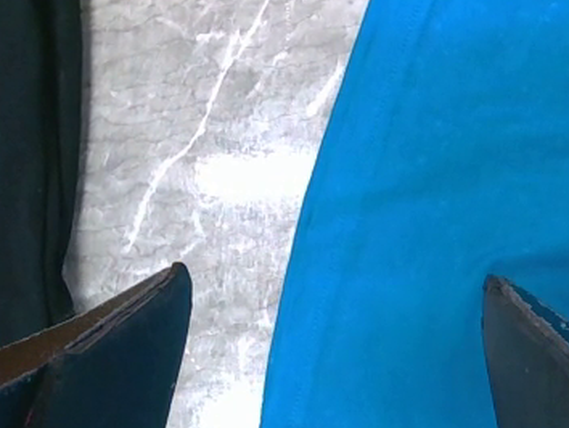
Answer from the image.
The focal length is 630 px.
If I'm looking through this camera, how far away is the surface at x=404, y=393, in inches? Round it. Write numbers in words.
=> ten inches
If I'm looking through this camera, how far away is the surface at x=384, y=5, in inches? Round it. Write numbers in words.
=> eleven inches
If I'm looking through this camera, how far away is the surface at x=550, y=163, in inches? Round it. Write numbers in words.
=> ten inches
If I'm looking through this camera, how far away is the surface at x=132, y=209, in inches? Round it. Write numbers in words.
=> twelve inches
If I'm looking through this camera, how far away is the surface at x=245, y=211, in inches? Round it. Write numbers in words.
=> eleven inches
If I'm looking through this camera, how far away is the surface at x=322, y=105, in inches? Round it. Write numbers in words.
=> eleven inches
Measure the straight-line distance from the surface at x=322, y=105 to the surface at x=474, y=356. Use inches. Round it. Write numbers in words.
=> five inches
Where along the depth axis is the surface at x=474, y=356, counting from the camera, in inches? Round it. Write numbers in words.
=> ten inches
